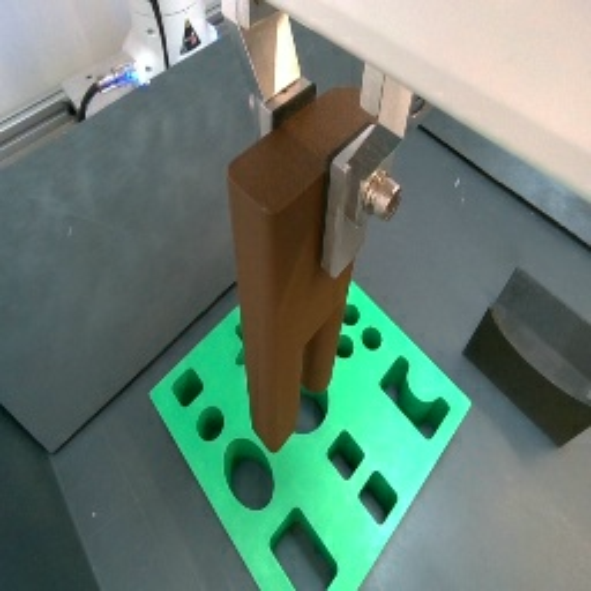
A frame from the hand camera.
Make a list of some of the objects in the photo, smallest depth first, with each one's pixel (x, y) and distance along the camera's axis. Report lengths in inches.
1. green board with holes: [354, 465], 14.4 in
2. black curved block: [529, 345], 16.4 in

